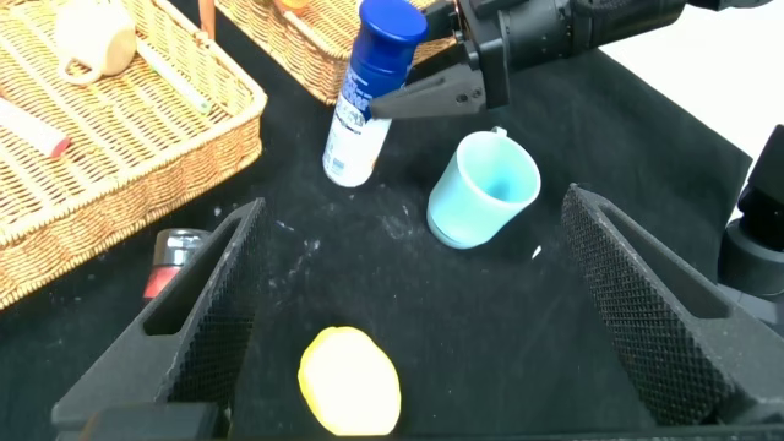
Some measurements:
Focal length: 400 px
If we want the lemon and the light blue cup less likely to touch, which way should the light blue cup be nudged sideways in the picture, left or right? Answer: right
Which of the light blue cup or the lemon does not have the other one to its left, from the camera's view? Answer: the lemon
